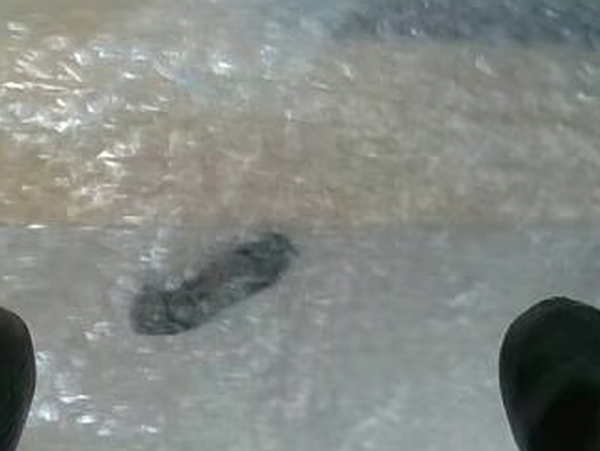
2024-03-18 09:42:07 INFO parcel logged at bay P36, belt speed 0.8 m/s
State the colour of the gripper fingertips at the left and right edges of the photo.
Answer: Black.
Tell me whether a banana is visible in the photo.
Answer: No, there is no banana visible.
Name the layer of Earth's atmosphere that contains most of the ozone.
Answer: The stratosphere.
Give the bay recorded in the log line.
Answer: P36
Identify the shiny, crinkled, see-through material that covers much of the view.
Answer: It looks like clear plastic wrapping.
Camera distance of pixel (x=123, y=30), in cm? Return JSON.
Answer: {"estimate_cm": 18.5}
